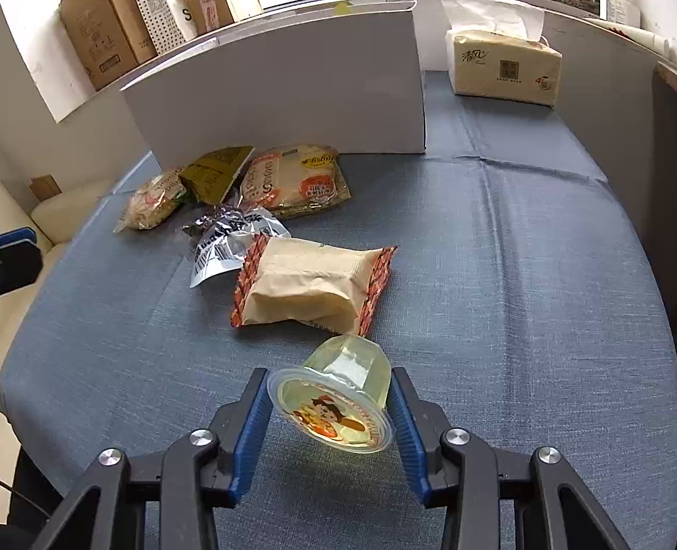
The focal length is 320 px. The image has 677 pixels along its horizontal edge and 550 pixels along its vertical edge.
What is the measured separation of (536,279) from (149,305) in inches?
9.62

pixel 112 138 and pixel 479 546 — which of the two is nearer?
pixel 479 546

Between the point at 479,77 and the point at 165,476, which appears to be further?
the point at 479,77

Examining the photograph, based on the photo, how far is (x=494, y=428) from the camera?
111 millimetres

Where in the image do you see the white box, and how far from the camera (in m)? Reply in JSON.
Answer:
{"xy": [281, 89], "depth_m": 0.218}

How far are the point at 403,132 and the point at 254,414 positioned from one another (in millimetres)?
226

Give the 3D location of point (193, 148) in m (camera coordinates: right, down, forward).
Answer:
(-0.145, -0.131, 0.281)

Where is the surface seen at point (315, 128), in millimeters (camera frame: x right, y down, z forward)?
(-18, -122, 243)

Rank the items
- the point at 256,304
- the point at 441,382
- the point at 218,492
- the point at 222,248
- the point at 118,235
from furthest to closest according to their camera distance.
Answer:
the point at 118,235, the point at 222,248, the point at 256,304, the point at 441,382, the point at 218,492

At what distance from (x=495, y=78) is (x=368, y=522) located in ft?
1.367

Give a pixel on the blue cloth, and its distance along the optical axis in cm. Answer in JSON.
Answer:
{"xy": [539, 274], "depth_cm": 15.4}

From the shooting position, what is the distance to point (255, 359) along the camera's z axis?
15.3cm

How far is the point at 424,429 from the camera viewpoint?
0.260 feet

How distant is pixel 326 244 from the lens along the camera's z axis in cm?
19.5

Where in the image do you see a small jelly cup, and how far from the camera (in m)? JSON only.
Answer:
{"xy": [333, 398], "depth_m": 0.095}

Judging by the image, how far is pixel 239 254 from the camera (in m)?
0.186

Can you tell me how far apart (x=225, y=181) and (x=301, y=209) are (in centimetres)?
7.9

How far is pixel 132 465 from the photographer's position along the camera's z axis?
0.204 ft

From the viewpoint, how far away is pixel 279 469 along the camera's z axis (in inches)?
4.58

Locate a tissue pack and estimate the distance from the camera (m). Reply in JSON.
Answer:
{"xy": [503, 63], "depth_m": 0.267}

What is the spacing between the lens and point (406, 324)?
0.151m
